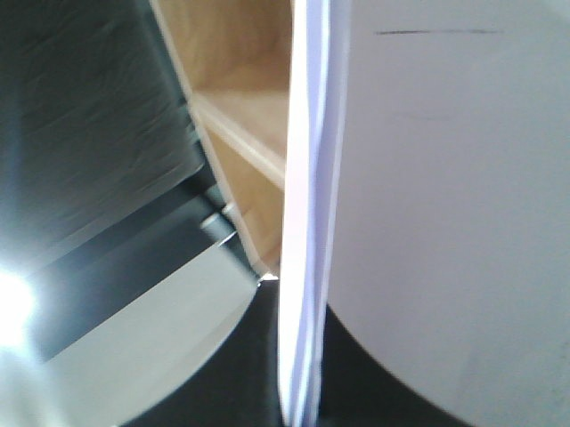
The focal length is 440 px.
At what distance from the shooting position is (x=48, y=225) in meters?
1.029

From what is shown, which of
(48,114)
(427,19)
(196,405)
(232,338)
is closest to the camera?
(196,405)

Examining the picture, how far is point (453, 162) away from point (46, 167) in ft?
3.201

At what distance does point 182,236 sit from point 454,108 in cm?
110.4

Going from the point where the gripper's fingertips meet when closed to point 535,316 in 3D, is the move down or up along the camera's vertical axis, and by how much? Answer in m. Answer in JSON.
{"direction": "down", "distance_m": 0.039}

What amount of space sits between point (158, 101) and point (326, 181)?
1.107 m

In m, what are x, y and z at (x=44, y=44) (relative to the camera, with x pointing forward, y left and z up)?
(0.924, 0.496, 0.323)

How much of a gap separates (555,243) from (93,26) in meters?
1.023

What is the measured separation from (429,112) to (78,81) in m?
0.944

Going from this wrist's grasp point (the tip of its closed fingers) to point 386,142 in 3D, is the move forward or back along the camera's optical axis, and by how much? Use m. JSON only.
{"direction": "forward", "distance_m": 0.139}

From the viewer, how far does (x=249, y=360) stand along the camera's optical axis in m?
0.077

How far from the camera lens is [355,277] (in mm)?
310

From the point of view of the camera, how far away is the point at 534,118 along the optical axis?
0.734 feet

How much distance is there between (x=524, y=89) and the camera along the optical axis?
0.722ft

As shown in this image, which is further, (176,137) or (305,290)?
(176,137)

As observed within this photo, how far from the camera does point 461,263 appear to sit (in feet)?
0.867

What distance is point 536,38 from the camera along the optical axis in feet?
0.682

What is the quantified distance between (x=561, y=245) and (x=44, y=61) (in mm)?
999

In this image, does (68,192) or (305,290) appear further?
(68,192)

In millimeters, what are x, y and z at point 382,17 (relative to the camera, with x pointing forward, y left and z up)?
(226, -50, 93)

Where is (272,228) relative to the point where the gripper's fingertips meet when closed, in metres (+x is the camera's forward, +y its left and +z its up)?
(0.668, 0.022, -0.022)

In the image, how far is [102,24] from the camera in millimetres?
1004

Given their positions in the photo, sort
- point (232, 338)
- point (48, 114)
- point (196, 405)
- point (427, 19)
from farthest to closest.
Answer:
1. point (48, 114)
2. point (427, 19)
3. point (232, 338)
4. point (196, 405)

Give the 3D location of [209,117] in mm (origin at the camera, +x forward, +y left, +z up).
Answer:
(591, 99, 109)

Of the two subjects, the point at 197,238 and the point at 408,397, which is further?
the point at 197,238

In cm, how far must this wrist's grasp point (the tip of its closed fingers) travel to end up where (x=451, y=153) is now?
16.6

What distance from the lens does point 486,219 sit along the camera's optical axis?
25.1cm
